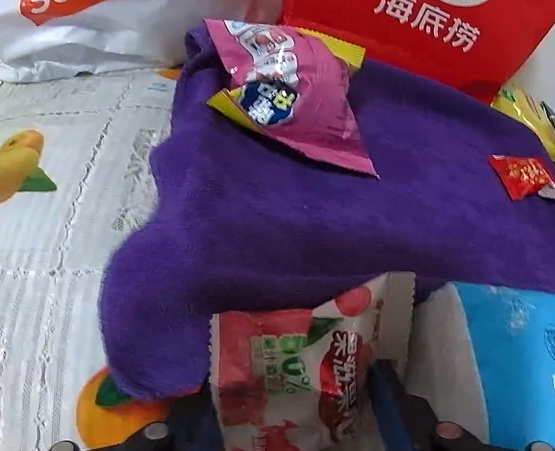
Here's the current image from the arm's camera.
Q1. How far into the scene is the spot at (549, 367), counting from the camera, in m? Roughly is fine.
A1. About 0.08 m.

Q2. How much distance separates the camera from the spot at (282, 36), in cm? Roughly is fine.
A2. Depth: 15 cm.

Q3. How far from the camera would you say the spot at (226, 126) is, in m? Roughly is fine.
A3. Roughly 0.16 m from the viewpoint.

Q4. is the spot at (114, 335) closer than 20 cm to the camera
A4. Yes.

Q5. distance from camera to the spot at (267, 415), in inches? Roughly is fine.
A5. Its depth is about 3 in.

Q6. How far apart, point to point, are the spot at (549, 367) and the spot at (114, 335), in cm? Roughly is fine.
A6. Approximately 16 cm.

